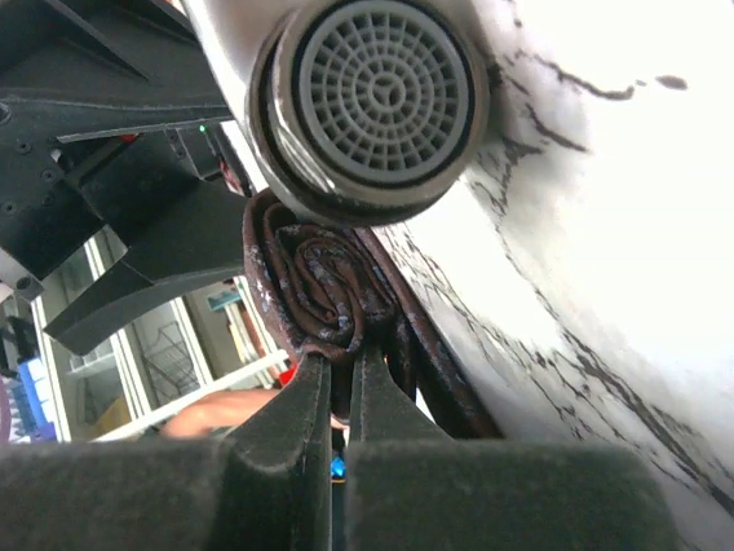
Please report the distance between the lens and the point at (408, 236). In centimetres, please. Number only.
11.2

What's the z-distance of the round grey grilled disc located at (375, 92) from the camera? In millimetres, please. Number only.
55

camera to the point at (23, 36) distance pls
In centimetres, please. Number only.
15.6

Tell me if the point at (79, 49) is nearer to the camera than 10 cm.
nope

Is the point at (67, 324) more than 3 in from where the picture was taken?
yep

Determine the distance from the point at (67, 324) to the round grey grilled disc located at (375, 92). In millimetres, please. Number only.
208

